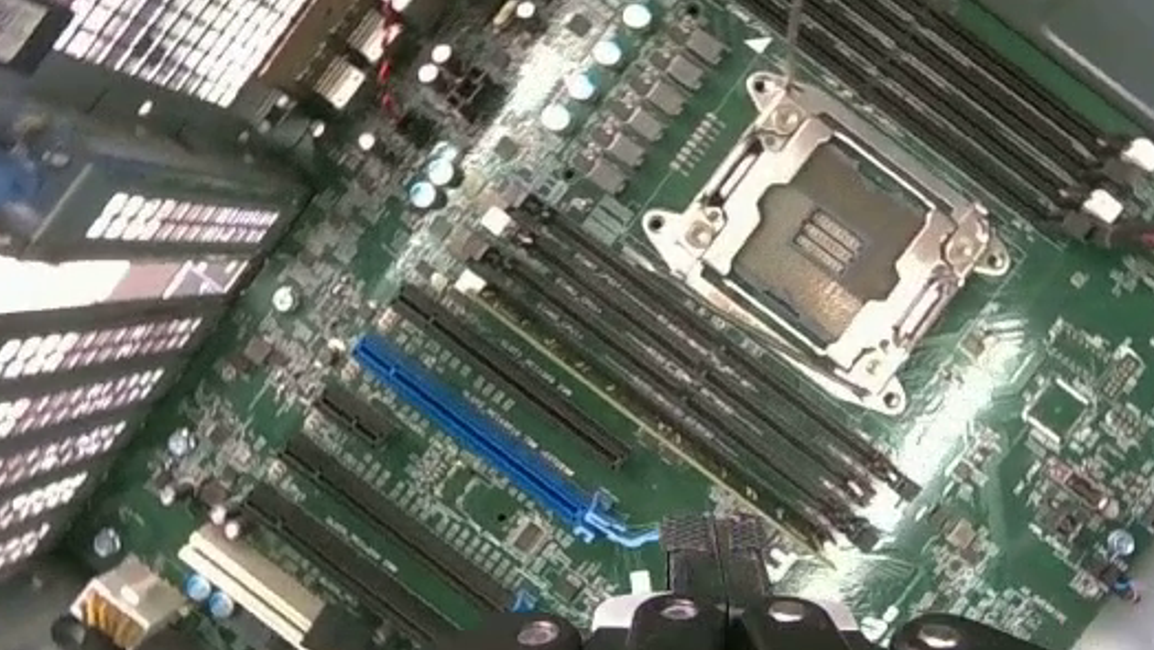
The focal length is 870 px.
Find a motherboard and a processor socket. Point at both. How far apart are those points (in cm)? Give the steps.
Motherboard: at (734, 230), depth ≈ 27.5 cm
Processor socket: at (822, 241), depth ≈ 27.9 cm
Difference in the image plane ≈ 2.9 cm
Depth difference = 27.9 - 27.5 = 0.4 cm
Distance = sqrt(difference in the image plane^2 + depth difference^2) = sqrt(2.9^2 + 0.4^2) = 2.9 cm
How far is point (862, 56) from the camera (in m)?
0.279
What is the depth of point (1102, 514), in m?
0.270
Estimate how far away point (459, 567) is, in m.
0.279
